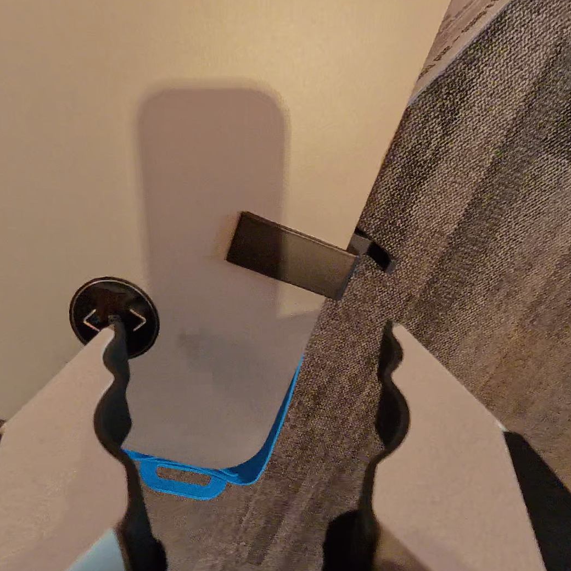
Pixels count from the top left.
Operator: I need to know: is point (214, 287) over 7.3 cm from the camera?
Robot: Yes.
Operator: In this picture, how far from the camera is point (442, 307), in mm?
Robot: About 1052 mm.
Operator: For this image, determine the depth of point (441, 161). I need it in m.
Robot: About 0.957 m.
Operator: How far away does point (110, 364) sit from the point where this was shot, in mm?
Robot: About 107 mm.
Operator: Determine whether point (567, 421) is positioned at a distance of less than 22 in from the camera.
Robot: No.
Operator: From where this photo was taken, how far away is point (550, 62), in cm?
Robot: About 92.1 cm.
